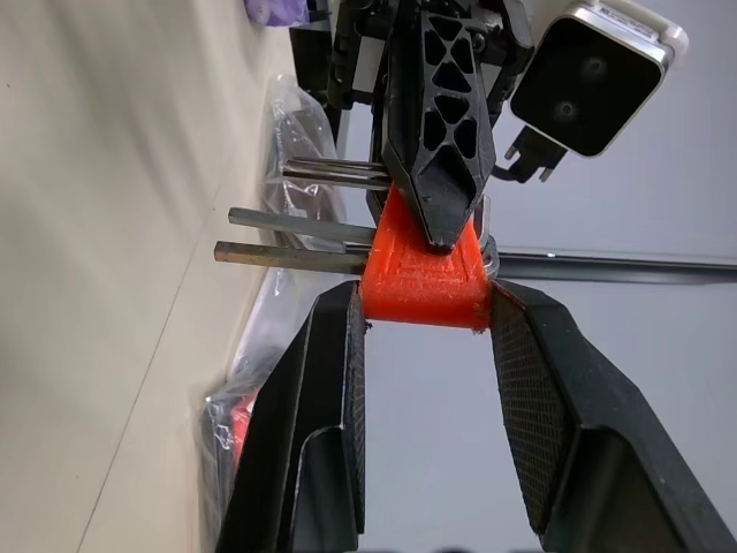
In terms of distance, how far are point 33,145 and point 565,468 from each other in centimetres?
26.2

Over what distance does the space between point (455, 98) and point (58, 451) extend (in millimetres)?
270

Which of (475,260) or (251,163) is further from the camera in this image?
(251,163)

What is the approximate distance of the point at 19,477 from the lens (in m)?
0.218

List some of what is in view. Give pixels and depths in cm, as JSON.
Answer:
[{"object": "holder", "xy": [422, 277], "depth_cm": 9.8}]

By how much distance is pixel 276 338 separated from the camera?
1.724 ft

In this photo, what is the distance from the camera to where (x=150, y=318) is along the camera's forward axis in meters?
0.328

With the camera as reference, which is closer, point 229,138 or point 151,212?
point 151,212

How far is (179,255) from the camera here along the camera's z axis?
36.3 centimetres

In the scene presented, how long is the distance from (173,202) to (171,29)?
0.127 m

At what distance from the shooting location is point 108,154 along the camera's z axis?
0.272m

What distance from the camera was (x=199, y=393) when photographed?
41.0 cm

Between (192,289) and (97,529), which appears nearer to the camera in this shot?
(97,529)

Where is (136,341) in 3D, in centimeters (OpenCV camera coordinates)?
(-15.8, 4.5, 31.2)

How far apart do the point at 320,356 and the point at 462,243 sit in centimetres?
4.8

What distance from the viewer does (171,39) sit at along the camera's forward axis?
13.03 inches

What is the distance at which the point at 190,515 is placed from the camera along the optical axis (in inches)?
15.68

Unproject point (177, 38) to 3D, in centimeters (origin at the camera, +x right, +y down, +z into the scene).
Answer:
(-14.2, -18.1, 34.1)
